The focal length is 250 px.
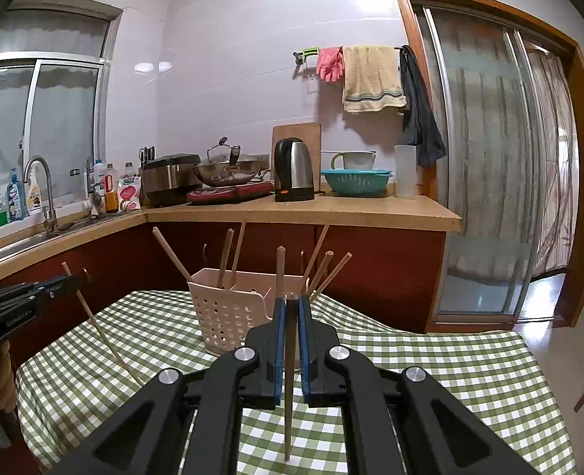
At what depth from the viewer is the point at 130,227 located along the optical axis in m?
0.836

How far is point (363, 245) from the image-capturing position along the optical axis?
663mm

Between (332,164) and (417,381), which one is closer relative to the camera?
(417,381)

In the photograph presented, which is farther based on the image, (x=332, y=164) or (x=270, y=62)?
(x=270, y=62)

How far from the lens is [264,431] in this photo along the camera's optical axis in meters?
0.242

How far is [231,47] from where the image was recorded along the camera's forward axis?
1.157 metres

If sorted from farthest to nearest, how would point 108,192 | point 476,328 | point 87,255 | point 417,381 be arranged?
point 476,328 > point 108,192 > point 87,255 > point 417,381

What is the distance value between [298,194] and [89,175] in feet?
3.852

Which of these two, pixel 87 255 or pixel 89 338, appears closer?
pixel 89 338

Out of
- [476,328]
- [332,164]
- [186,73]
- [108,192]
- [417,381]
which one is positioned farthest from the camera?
[186,73]

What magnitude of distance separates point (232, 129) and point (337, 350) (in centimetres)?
143.7

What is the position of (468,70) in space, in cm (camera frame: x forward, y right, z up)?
(96.0, 109.2, 104.4)

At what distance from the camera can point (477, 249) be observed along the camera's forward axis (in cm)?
123.7

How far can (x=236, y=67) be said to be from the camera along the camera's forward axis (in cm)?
118.5

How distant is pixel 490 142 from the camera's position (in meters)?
1.049

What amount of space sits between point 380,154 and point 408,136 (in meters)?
0.180

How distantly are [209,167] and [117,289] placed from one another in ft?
2.050

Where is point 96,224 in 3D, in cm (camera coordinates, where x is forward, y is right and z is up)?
(73.7, -76.0, 5.6)

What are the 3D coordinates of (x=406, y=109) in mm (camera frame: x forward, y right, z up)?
(911, 514, 576)

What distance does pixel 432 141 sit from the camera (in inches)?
35.61

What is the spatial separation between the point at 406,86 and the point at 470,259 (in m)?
1.097

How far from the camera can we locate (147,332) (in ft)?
1.456

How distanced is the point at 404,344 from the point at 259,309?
0.905 feet
